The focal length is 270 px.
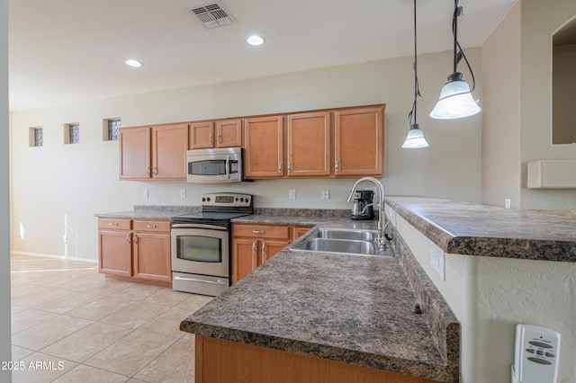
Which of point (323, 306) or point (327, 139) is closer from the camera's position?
point (323, 306)

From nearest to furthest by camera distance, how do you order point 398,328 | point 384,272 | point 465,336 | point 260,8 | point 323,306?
point 465,336, point 398,328, point 323,306, point 384,272, point 260,8

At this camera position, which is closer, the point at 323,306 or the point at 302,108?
the point at 323,306

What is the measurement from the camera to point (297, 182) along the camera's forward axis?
11.6ft

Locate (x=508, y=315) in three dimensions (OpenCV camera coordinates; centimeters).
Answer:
(45, 25, 55)

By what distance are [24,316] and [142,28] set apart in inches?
123

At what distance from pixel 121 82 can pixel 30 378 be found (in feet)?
11.6

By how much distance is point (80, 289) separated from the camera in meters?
3.46

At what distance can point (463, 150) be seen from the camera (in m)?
3.01

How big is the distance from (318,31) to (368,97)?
1.05 metres

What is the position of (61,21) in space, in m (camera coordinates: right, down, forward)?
(-2.06, -1.55, 2.45)

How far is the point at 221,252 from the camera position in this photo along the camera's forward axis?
10.3 ft

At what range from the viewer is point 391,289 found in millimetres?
1061

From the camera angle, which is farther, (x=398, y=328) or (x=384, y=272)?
(x=384, y=272)

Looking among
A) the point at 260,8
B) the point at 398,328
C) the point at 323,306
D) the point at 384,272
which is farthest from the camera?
the point at 260,8

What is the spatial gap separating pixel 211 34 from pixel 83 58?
172 centimetres

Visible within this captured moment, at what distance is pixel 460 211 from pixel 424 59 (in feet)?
9.04

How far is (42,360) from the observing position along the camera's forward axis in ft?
6.68

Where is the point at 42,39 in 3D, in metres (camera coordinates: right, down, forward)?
(-2.48, -1.55, 2.73)

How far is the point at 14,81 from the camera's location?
3771 millimetres

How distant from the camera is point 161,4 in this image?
7.29 ft

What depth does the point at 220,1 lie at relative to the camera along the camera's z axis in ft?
7.15

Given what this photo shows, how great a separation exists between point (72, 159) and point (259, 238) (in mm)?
4035
